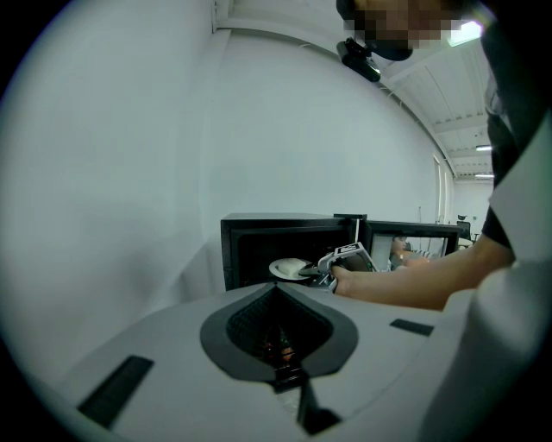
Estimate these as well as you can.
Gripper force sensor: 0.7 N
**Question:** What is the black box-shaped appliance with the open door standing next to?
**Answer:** A plain white wall

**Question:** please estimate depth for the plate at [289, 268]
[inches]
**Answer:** 14.2 inches

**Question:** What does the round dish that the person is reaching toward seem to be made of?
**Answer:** It looks like ceramic or hard plastic.

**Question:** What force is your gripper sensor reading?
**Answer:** 0.7 N

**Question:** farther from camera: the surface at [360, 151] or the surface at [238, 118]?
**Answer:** The surface at [360, 151]

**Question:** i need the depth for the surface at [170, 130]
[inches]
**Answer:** 18.8 inches

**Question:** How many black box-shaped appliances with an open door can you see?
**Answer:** There is one.

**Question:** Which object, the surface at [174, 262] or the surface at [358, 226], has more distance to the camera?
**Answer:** The surface at [174, 262]

